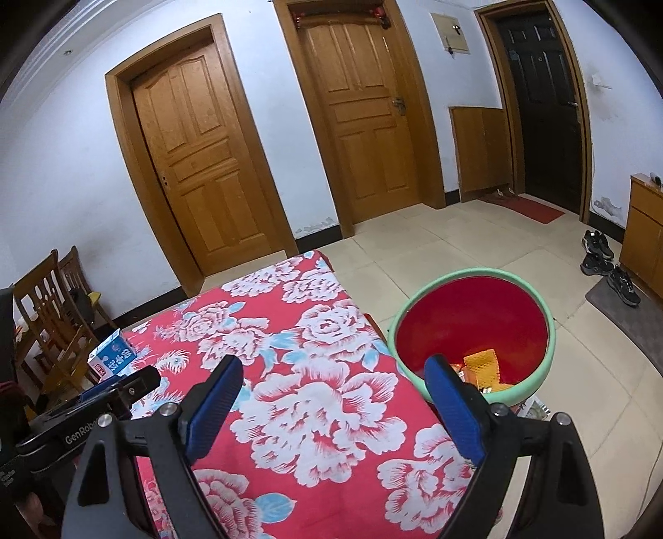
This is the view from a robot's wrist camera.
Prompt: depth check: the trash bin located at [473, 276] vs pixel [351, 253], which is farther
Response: Pixel [351, 253]

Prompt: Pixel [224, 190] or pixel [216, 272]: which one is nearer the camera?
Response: Pixel [224, 190]

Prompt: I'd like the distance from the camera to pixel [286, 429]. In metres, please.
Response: 0.23 m

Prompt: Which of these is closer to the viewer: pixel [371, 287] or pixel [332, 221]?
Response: Pixel [371, 287]

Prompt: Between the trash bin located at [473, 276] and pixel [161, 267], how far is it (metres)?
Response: 2.05 m

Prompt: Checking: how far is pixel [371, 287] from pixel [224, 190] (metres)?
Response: 1.35 m

